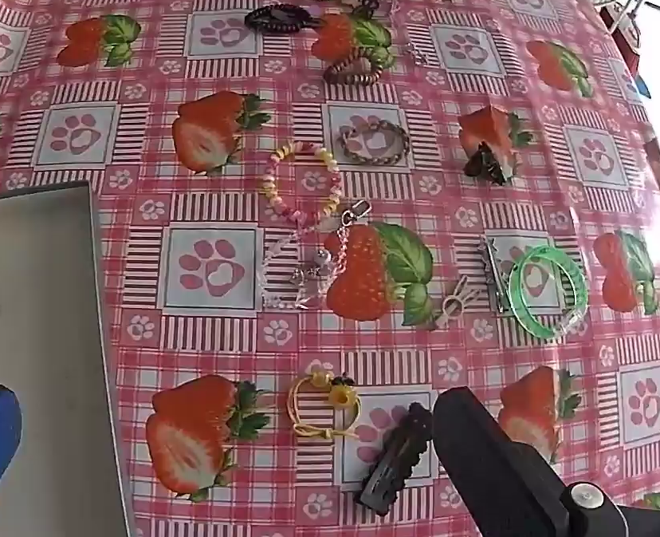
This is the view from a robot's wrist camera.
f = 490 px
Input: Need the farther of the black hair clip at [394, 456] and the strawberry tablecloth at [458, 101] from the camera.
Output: strawberry tablecloth
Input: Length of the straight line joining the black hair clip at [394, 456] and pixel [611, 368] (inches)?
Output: 8.4
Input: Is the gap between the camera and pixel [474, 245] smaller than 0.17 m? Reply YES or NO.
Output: NO
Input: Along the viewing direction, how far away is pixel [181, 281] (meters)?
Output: 0.344
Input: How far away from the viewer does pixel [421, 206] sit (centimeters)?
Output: 39.6
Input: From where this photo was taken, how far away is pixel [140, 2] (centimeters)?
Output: 44.0
